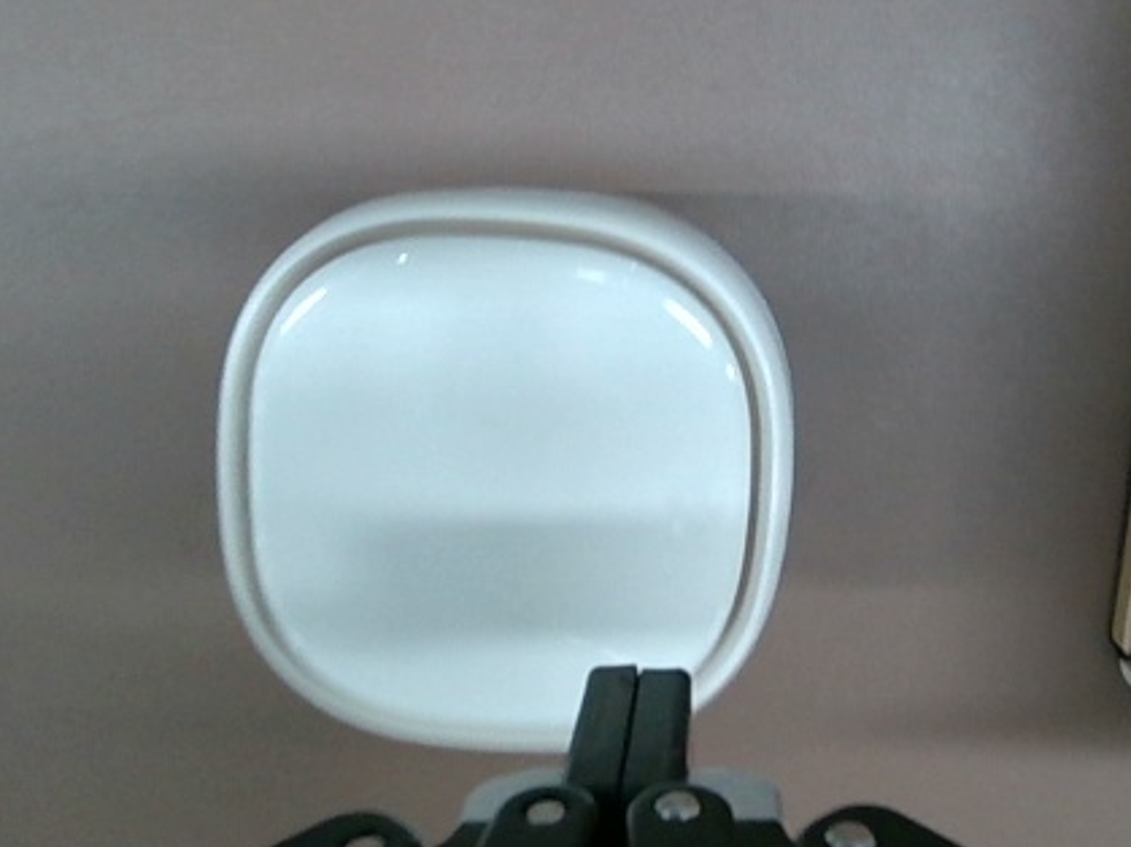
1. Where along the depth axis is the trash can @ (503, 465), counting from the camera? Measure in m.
From the lens, the trash can @ (503, 465) is about 0.235 meters away.
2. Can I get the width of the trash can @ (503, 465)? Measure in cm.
The span of the trash can @ (503, 465) from edge to edge is 13.1 centimeters.
